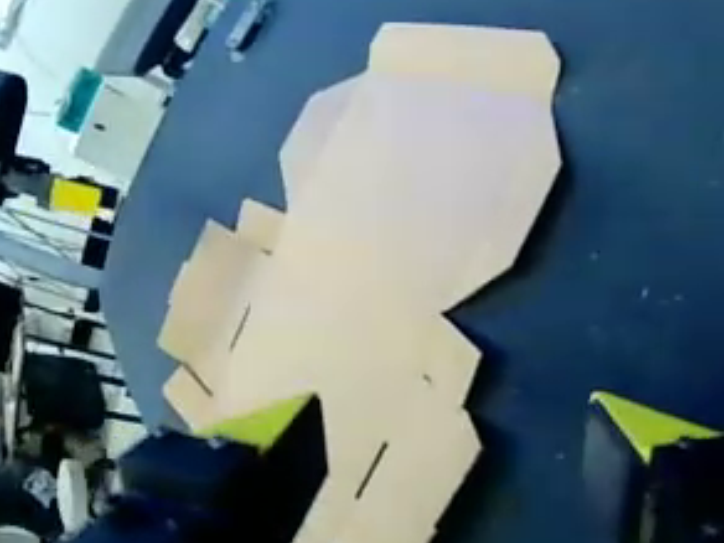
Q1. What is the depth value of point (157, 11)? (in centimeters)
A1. 129.3 cm

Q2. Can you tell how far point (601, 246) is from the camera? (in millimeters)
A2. 235 mm

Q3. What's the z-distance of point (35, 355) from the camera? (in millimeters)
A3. 2374 mm

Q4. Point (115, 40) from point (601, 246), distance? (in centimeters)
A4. 209.0 cm

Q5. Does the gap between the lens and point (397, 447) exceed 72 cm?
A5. no

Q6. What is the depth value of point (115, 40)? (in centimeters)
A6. 176.4 cm

